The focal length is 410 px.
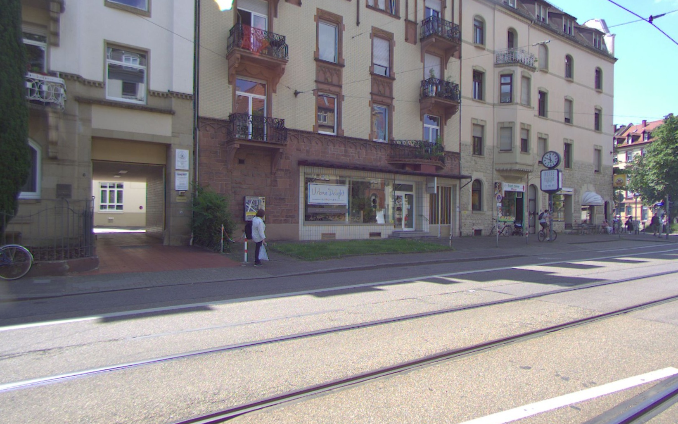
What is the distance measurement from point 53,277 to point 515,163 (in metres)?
26.5

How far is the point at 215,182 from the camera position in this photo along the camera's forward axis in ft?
55.8

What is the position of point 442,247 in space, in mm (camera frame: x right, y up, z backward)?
(4263, -1410, -16868)

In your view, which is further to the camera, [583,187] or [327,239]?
[583,187]

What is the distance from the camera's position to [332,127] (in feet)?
67.7

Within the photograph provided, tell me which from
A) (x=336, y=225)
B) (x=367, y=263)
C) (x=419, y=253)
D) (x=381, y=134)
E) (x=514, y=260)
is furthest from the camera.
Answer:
(x=381, y=134)

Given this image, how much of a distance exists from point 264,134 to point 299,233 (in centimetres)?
468

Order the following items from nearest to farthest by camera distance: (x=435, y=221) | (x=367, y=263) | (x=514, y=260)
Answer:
(x=367, y=263) < (x=514, y=260) < (x=435, y=221)

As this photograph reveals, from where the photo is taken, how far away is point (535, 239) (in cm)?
2374

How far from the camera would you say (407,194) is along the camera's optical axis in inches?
973

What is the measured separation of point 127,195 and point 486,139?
2956 cm

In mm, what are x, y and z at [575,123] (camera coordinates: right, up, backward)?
(19772, 7123, -34413)

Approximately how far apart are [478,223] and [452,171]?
4.08 meters

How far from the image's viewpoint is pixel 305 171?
20.0 metres

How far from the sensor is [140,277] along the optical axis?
29.4ft

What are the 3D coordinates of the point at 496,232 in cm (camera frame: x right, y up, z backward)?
(909, -113, -2383)

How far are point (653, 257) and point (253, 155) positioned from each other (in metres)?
16.1

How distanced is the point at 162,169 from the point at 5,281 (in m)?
8.96

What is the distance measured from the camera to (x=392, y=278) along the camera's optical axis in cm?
953

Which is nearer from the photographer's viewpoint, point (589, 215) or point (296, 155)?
point (296, 155)

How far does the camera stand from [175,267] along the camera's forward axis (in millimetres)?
10209

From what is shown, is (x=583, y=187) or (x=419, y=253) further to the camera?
(x=583, y=187)

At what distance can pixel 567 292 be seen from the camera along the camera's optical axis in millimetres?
7886
